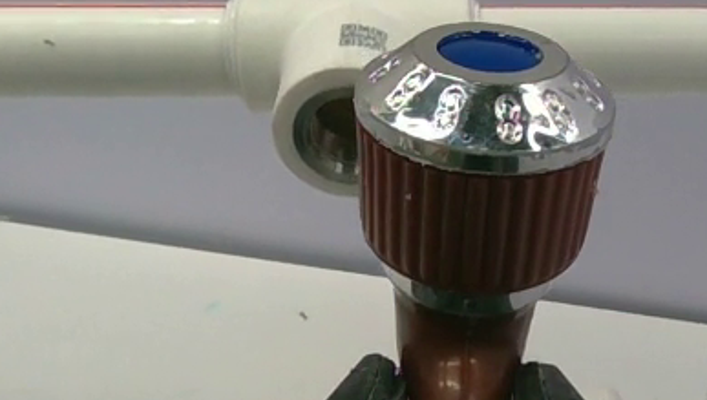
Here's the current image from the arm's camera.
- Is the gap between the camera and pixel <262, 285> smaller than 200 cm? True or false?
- true
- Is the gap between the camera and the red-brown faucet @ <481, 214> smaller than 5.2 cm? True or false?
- false
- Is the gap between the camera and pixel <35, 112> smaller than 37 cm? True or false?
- false
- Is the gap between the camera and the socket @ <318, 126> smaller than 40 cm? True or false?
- true
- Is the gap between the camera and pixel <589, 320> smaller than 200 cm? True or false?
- true
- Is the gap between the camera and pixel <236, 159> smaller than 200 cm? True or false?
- true
